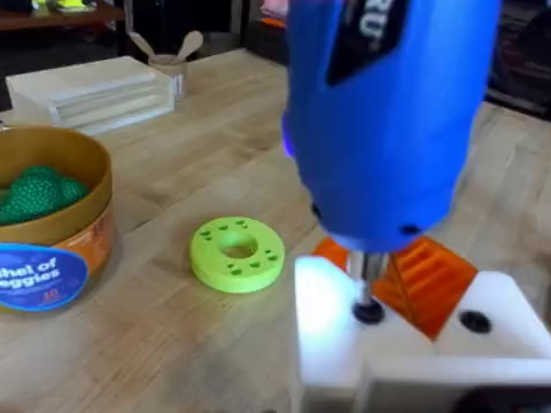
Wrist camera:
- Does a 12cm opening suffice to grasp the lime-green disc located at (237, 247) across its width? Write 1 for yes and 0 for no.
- 1
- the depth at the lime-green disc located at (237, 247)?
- 40.8cm
